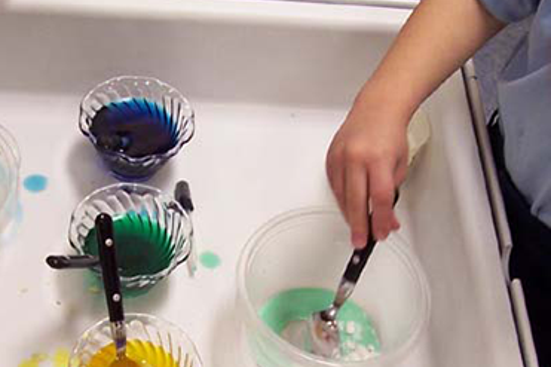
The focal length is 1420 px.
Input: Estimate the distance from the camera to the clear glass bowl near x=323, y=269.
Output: 119.4 centimetres
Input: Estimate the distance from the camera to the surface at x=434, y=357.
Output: 115.4 centimetres
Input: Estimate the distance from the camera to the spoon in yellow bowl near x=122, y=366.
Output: 111.7 centimetres
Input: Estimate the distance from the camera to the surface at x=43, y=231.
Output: 119.7 centimetres
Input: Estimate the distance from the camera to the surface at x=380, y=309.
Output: 117.7 centimetres
